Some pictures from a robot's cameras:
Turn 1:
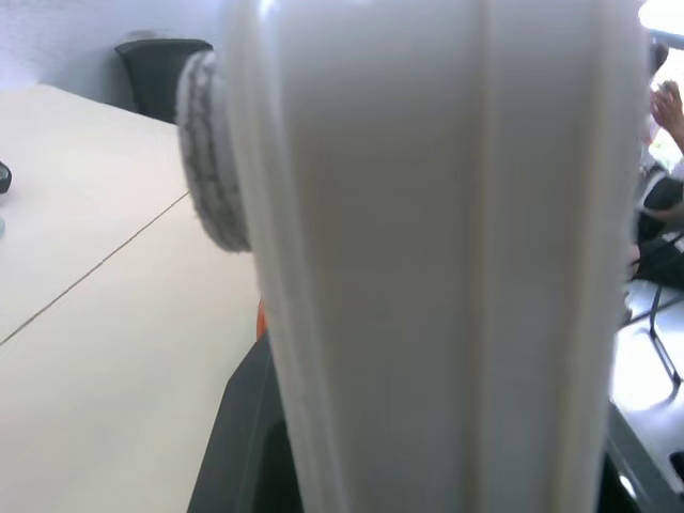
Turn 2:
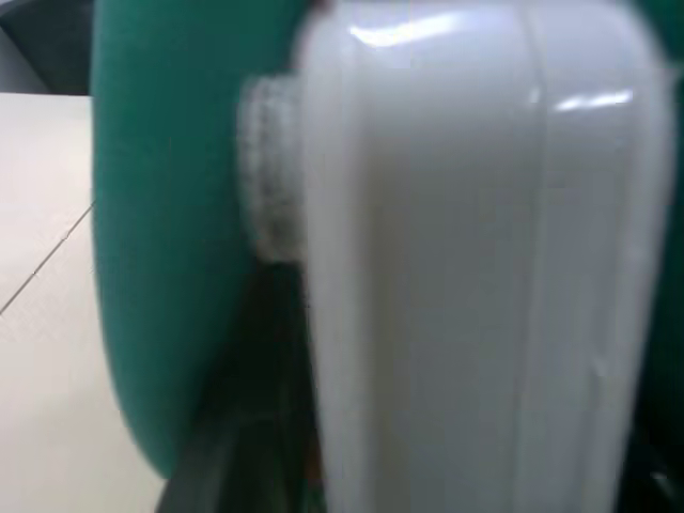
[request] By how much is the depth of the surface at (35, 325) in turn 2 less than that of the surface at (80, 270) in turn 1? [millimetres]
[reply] 100
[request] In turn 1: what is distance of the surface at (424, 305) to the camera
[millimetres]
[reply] 59
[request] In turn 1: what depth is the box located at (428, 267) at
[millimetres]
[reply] 58
